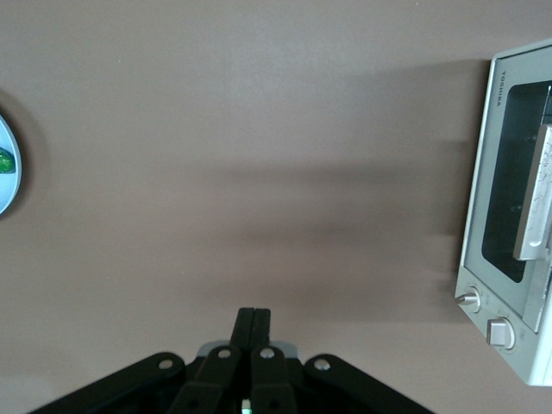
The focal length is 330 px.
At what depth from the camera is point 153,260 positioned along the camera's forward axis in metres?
0.560

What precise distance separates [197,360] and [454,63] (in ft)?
1.679

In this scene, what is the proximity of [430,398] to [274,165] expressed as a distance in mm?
529

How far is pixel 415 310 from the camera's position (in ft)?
1.869

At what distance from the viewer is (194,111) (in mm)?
491

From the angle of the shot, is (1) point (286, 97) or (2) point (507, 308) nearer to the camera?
(2) point (507, 308)

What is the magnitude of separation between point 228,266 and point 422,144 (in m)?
0.362

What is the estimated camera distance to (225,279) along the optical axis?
22.22 inches

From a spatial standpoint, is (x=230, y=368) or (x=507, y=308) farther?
(x=507, y=308)

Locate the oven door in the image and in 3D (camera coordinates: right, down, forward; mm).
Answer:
[511,216], at (283, 11, 403)

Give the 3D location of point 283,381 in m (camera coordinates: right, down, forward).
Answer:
(0.001, 0.045, 0.085)

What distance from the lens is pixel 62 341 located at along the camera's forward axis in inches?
24.02

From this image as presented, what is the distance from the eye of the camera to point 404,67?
18.34 inches

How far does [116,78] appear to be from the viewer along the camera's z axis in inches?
18.98

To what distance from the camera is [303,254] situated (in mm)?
547

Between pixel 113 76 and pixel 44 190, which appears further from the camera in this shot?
pixel 44 190

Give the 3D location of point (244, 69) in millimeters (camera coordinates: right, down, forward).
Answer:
(-51, -198, 474)

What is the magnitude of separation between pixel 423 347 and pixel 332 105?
1.475 ft
